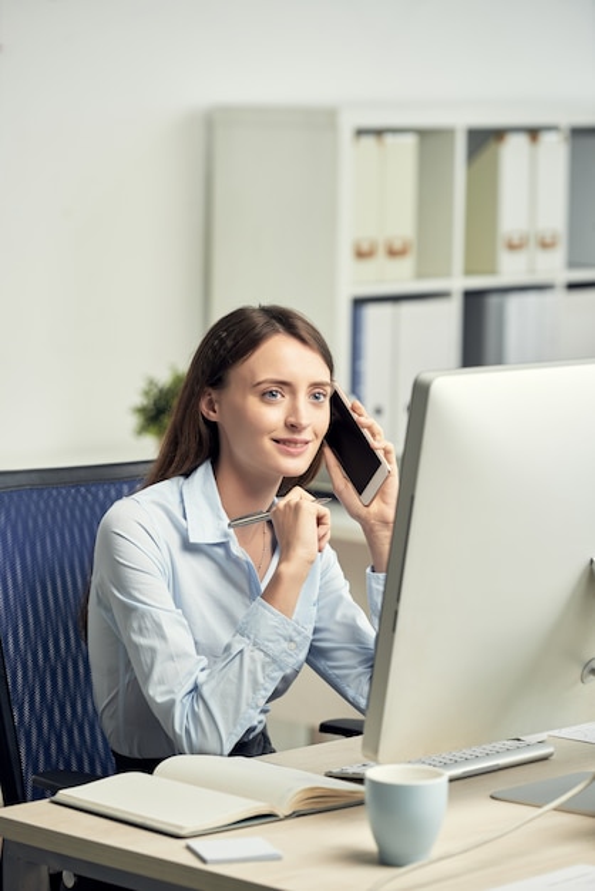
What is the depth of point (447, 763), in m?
2.485
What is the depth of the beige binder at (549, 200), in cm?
611.6
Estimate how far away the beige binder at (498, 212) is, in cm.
601.7
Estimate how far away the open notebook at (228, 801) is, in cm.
219.6
